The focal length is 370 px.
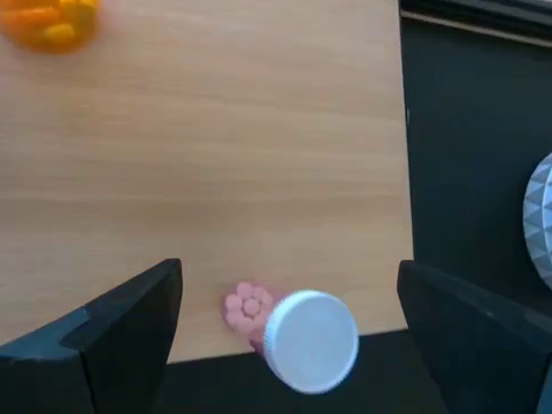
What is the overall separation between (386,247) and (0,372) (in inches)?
6.66

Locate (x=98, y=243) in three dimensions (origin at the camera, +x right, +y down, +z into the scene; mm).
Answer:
(-67, 14, 137)

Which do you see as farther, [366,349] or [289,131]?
[366,349]

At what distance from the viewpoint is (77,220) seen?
13.5 centimetres

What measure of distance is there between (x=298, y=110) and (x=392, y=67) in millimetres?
61

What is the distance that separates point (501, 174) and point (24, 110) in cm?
30.3

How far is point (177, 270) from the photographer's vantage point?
100mm

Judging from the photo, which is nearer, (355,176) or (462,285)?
(462,285)

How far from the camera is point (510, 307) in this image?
76mm

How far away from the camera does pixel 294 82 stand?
17.4 centimetres

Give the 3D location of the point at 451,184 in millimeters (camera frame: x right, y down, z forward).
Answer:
(122, -16, 266)

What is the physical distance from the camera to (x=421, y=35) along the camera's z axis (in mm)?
266

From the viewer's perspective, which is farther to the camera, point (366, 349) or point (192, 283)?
point (366, 349)

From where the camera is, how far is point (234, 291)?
156 millimetres

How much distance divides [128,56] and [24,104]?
0.043 m

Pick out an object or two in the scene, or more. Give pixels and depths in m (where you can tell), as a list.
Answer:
- upright pink bottle [301, 337]
- shelf [176, 173]: 0.150 m

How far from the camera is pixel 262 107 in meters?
0.167

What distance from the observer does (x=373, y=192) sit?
0.185 metres
